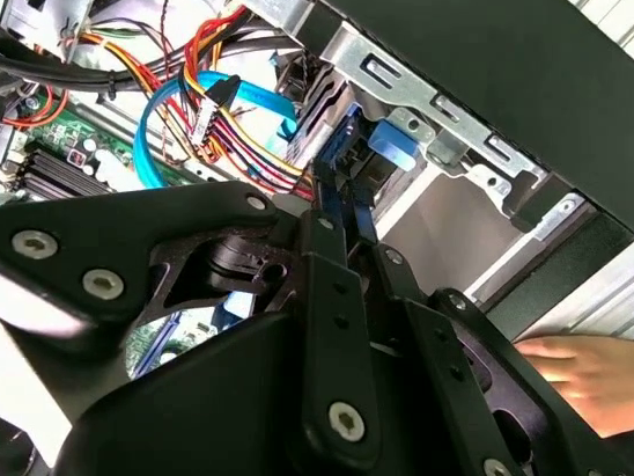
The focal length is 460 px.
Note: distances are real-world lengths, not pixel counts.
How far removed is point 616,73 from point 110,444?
153mm

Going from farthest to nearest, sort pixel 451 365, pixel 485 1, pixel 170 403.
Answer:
1. pixel 485 1
2. pixel 451 365
3. pixel 170 403

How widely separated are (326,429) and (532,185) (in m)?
0.13

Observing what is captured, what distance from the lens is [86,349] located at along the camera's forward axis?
2.64 inches

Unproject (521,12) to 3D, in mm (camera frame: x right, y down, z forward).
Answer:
(55, -61, 124)

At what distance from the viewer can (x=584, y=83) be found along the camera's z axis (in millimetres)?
134

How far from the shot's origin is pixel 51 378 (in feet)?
0.21

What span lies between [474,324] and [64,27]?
24.4 cm

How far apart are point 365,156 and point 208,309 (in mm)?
259

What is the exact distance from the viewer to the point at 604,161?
0.15m

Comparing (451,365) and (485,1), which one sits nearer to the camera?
(451,365)

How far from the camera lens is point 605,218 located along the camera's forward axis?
156 mm

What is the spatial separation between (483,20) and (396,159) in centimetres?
5.0

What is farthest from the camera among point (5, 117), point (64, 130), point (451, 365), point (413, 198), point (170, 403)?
point (64, 130)

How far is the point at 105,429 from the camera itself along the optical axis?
55mm

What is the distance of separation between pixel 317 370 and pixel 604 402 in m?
0.41

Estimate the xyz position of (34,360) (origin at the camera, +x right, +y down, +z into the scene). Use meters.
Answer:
(-0.041, 0.018, 0.064)

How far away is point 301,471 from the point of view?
0.203 feet

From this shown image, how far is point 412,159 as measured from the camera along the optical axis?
155 millimetres

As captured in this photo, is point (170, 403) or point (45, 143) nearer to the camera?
point (170, 403)

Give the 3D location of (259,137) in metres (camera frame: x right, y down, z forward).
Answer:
(-0.040, -0.070, 0.315)

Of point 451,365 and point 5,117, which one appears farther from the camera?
point 5,117

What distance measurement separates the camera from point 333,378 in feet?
0.23
